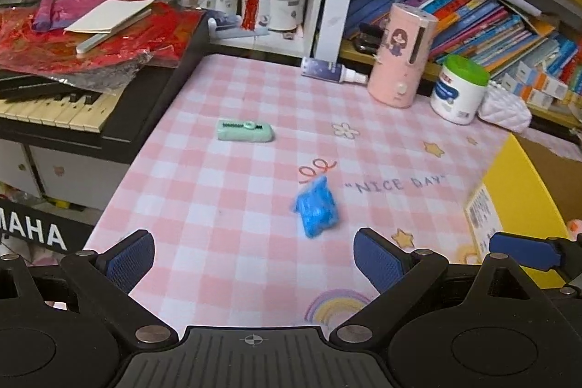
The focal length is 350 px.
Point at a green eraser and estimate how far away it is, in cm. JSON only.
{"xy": [245, 130], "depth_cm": 41.9}
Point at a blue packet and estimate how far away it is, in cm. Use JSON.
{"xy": [316, 210], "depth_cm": 31.3}
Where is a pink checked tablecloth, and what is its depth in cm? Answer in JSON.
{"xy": [208, 201], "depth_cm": 34.0}
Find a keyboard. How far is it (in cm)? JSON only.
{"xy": [1, 95], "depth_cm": 38.7}
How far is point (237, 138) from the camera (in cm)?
41.9
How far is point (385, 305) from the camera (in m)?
0.069
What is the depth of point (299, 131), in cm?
45.7
